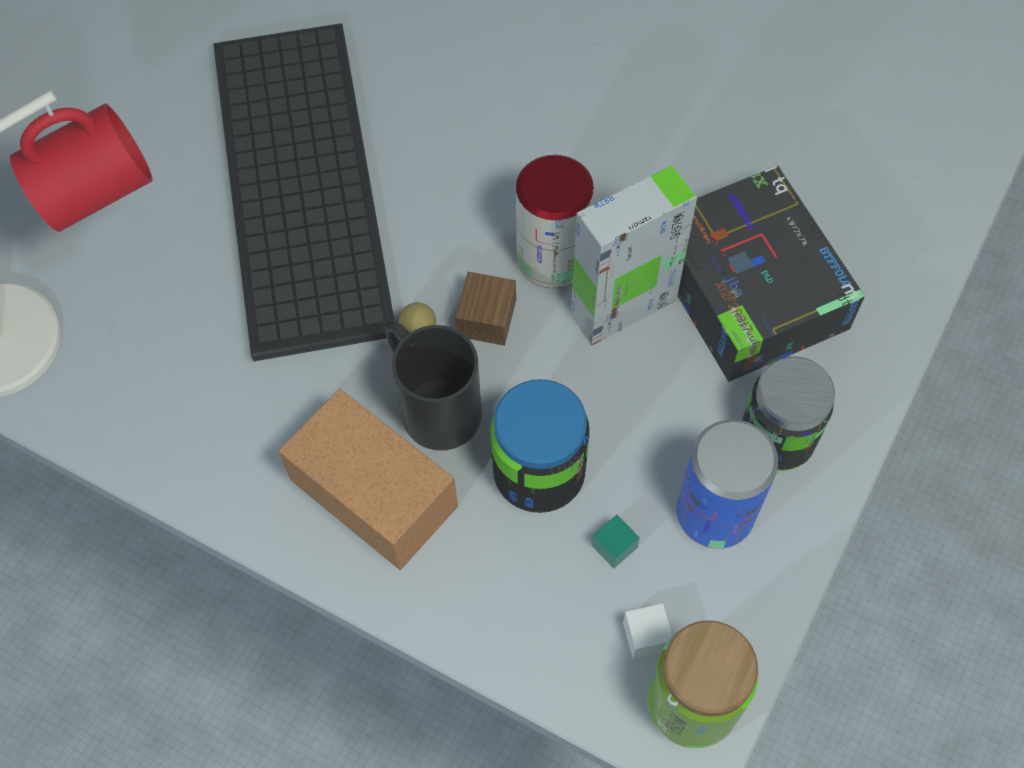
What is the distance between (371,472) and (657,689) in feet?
0.930

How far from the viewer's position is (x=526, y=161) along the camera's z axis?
1293mm

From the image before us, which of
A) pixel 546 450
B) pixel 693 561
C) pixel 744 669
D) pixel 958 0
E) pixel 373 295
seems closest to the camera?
pixel 744 669

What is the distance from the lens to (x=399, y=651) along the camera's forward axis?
1.094 m

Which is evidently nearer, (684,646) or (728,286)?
(684,646)

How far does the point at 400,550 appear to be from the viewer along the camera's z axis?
1081mm

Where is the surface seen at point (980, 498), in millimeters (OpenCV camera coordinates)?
(683, 167, 1966)

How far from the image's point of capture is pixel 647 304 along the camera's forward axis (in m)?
1.195

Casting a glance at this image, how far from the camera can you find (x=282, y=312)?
1204 millimetres

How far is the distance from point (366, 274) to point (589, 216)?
0.250 m

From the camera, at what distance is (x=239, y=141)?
4.220ft

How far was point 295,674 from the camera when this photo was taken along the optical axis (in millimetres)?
1863

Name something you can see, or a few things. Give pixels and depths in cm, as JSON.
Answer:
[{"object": "can", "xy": [726, 483], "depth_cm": 101.6}, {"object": "mug", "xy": [433, 376], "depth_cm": 118.1}]

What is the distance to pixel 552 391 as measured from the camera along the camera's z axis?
106.7 centimetres

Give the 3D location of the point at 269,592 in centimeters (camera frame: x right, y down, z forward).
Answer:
(-34.4, 29.6, 191.5)

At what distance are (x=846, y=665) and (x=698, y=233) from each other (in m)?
0.905

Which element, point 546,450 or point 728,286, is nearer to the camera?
point 546,450

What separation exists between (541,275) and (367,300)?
6.21 inches
